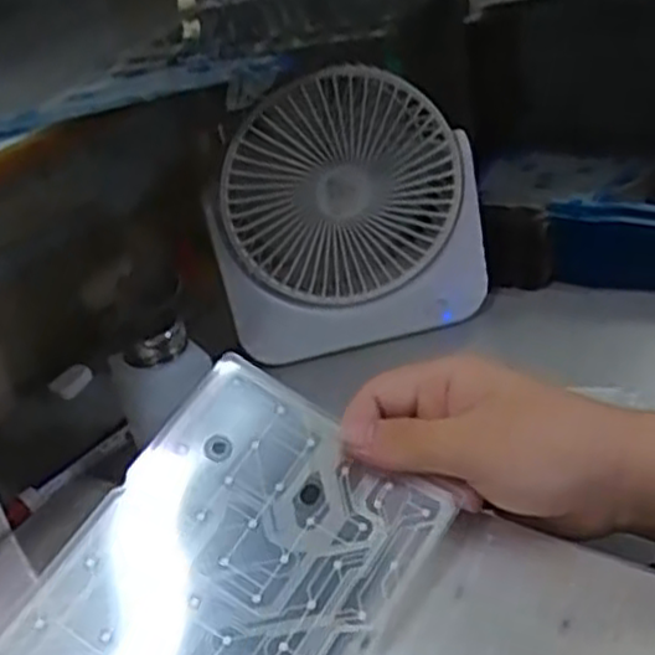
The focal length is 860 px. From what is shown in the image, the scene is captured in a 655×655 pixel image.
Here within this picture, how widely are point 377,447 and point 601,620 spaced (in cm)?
11.0

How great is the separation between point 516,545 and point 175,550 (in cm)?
14.2

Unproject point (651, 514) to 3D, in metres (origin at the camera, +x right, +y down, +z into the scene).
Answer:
(0.135, 0.078, 0.357)

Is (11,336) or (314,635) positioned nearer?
(314,635)

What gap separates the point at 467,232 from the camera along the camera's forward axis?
629mm

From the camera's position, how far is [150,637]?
0.32 metres

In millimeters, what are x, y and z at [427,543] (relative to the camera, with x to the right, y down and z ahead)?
(41, 88, 349)

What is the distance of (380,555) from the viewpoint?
0.34 meters

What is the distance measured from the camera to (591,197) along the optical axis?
69.4cm

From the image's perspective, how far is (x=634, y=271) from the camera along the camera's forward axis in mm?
661

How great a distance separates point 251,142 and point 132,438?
0.697ft

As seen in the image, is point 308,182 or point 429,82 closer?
point 308,182

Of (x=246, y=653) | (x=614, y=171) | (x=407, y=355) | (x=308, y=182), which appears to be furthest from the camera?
(x=614, y=171)

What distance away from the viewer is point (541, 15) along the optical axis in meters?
0.80

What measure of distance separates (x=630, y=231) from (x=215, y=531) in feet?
1.45

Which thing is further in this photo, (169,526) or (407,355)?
(407,355)

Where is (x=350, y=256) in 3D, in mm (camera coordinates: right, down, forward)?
(17, -52, 631)

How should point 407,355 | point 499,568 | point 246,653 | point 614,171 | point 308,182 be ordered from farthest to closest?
point 614,171
point 407,355
point 308,182
point 499,568
point 246,653

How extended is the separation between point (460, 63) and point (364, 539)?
502 mm

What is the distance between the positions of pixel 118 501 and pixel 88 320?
429 mm

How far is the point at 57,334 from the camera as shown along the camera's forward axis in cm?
76.1

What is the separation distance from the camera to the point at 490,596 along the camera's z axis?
1.136ft

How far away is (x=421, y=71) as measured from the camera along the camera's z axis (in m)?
0.77
